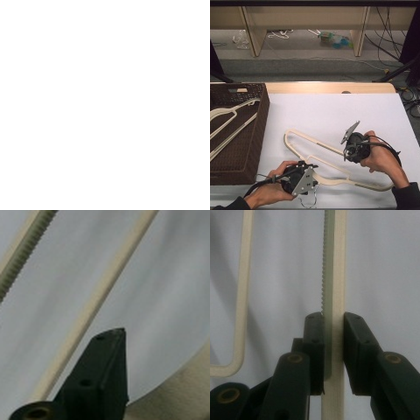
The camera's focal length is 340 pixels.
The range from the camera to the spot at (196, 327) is 15.1 centimetres.
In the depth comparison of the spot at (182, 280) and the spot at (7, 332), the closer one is the spot at (182, 280).
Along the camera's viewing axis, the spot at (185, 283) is 16.5 centimetres out.
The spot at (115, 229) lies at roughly 21.9 centimetres from the camera.
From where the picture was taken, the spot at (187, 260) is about 17.1 centimetres away.
